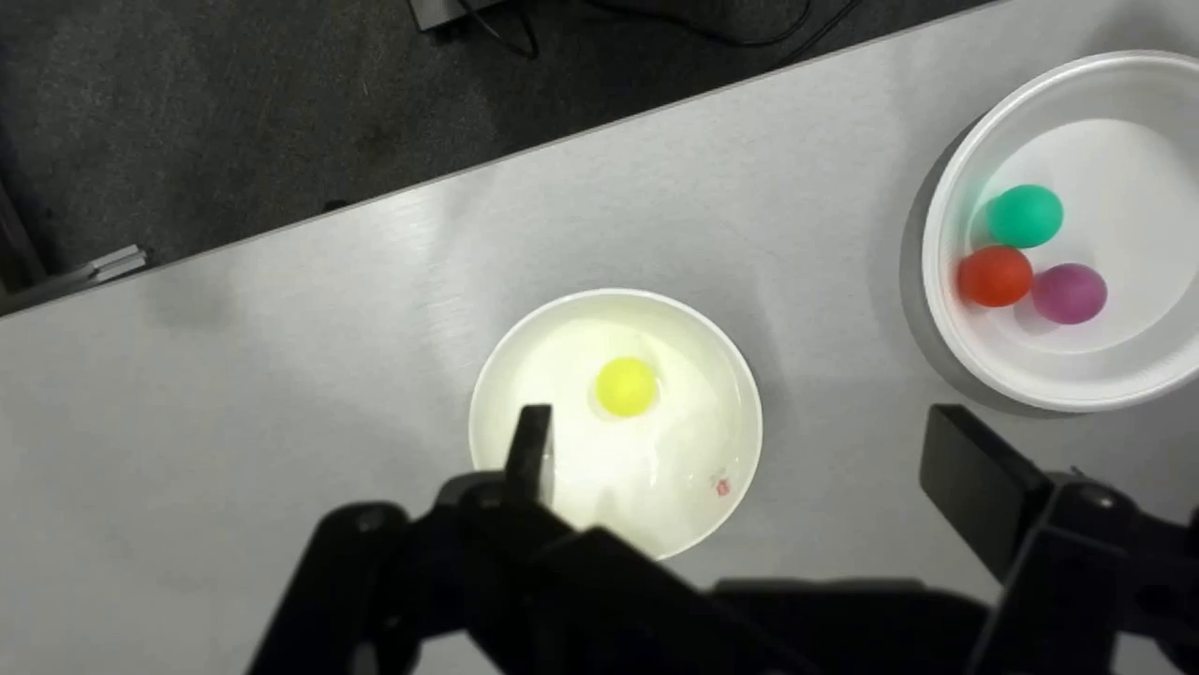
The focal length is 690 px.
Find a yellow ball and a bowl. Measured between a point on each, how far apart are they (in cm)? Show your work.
Yellow ball: at (625, 386), depth ~ 44.5 cm
Bowl: at (698, 375), depth ~ 45.8 cm
Offset in the image plane ~ 5.0 cm
Depth offset = 45.8 - 44.5 = 1.3 cm
Distance = sqrt(offset in the image plane**2 + depth offset**2) = sqrt(5.0**2 + 1.3**2) = 5.2 cm
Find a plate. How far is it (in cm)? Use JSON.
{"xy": [1129, 177], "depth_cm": 44.2}
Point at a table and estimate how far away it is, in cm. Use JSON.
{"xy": [234, 423], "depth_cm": 49.7}
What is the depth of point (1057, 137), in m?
0.44
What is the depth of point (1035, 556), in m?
0.09
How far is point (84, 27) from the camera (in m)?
1.17
